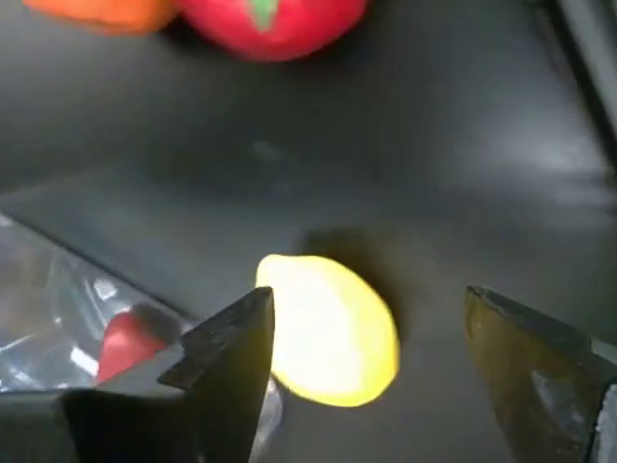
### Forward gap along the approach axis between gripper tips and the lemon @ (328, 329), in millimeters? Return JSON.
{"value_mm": 48}

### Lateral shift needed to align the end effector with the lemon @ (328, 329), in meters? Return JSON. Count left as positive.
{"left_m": 0.015}

